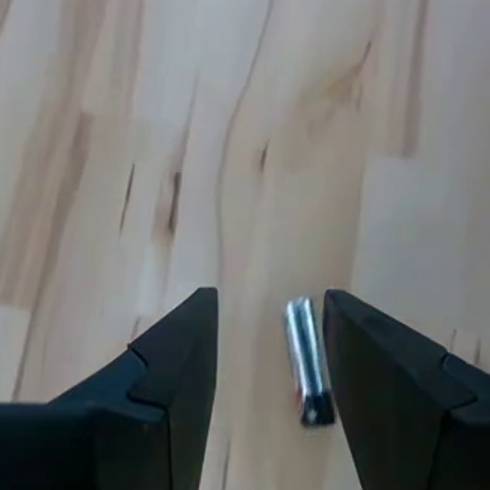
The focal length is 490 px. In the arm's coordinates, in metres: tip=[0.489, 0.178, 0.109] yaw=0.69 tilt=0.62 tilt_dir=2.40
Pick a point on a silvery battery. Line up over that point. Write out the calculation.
Silvery battery: at (304, 360)
Where the gripper would land: (279, 340)
Error right in the image ≈ 0.011 m
Error up in the image ≈ -0.008 m
Image right, in the arm's axes = (cos(yaw), sin(yaw)) = (cos(0.69), sin(0.69)) = (0.771, 0.637)
Image up, in the arm's axes = (-sin(yaw), cos(yaw)) = (-0.637, 0.771)
Move = error right × image right + error up × image up = 0.011 × (0.771, 0.637) + (-0.008) × (-0.637, 0.771) = (0.014, 0.001) m
New position = tip + move = (0.489, 0.178) + (0.014, 0.001) = (0.503, 0.179) m
Distance to move = √(0.014² + 0.001²) = 0.014 m
Lined up before moving (within 0.02 m)? 0.014 < 0.02, so yes
